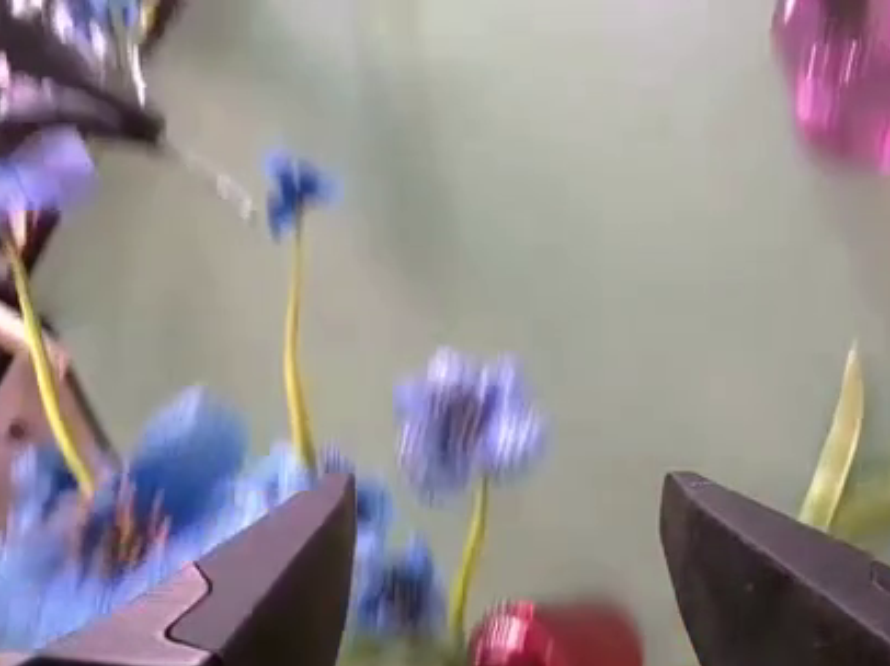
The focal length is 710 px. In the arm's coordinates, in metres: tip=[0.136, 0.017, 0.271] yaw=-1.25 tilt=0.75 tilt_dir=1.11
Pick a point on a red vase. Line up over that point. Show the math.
Red vase: pixel (553, 656)
Going straight down, the gripper lands at: (804, 495)
Error right in the image: about -0.095 m
Error up in the image: about -0.071 m
Image right, in the arm's axes = (cos(yaw), sin(yaw)) = (cos(-1.25), sin(-1.25)) = (0.315, -0.949)
Image up, in the arm's axes = (-sin(yaw), cos(yaw)) = (0.949, 0.315)
Move = error right * image right + error up * image up = -0.095 * (0.315, -0.949) + (-0.071) * (0.949, 0.315) = (-0.097, 0.068) m
Target = tip + move = (0.136, 0.017) + (-0.097, 0.068) = (0.039, 0.085) m
Distance to move = sqrt((-0.097)^2 + 0.068^2) = 0.118 m
Lined up before moving (within 0.02 m)? 0.118 >= 0.02, so no
